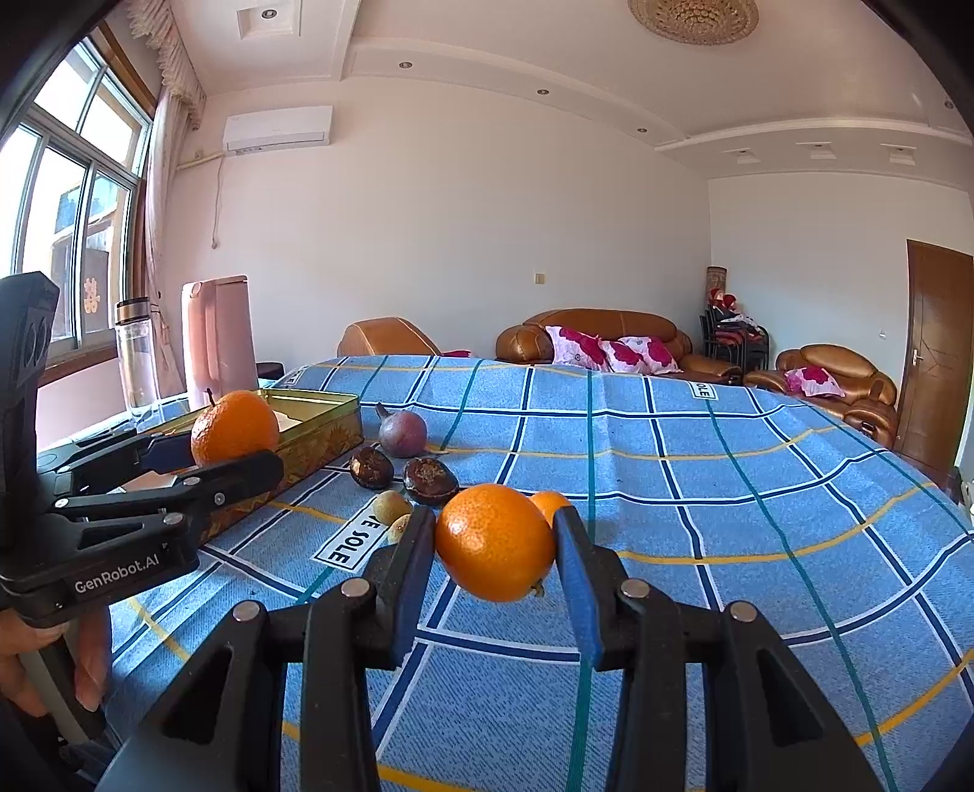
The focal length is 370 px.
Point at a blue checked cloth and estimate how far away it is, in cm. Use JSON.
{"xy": [738, 496], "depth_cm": 27.1}
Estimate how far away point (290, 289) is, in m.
2.199
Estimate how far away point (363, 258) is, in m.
2.353
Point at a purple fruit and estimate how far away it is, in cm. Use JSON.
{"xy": [400, 430], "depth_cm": 35.8}
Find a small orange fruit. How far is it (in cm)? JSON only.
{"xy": [495, 543], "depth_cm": 10.4}
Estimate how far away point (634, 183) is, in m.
3.058
